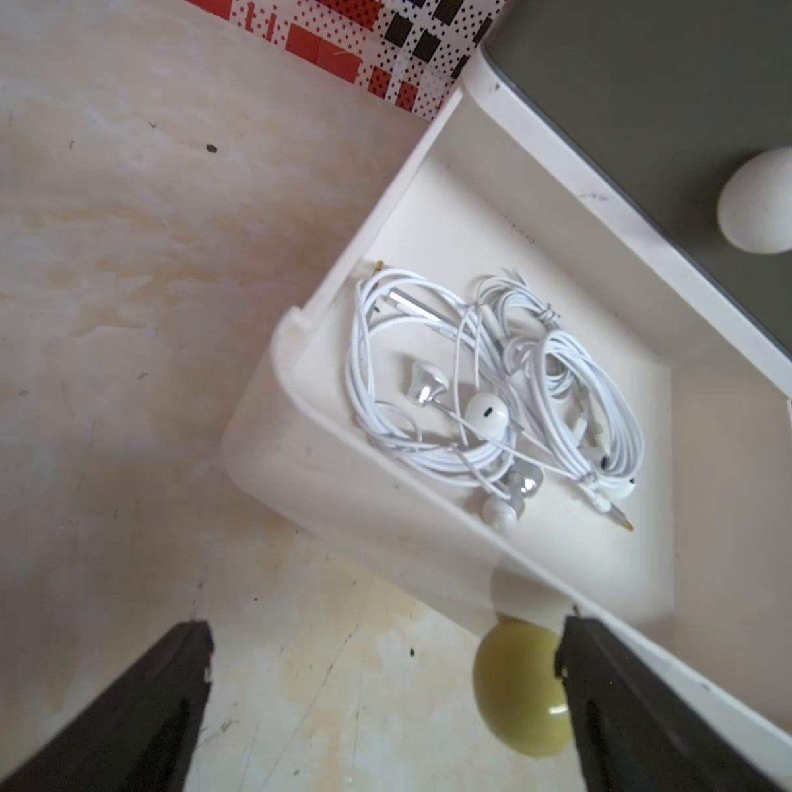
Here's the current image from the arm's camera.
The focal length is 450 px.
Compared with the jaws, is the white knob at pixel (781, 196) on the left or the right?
right
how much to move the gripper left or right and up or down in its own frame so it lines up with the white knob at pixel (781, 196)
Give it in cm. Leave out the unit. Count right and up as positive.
(11.5, 7.7)
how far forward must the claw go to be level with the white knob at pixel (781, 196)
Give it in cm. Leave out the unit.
7.7
